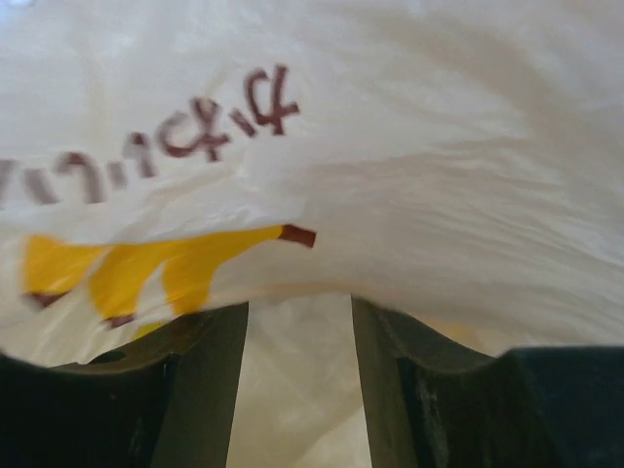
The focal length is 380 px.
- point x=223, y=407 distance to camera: 10.9 cm.
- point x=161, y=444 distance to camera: 6.7 cm.
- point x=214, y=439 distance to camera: 9.9 cm.
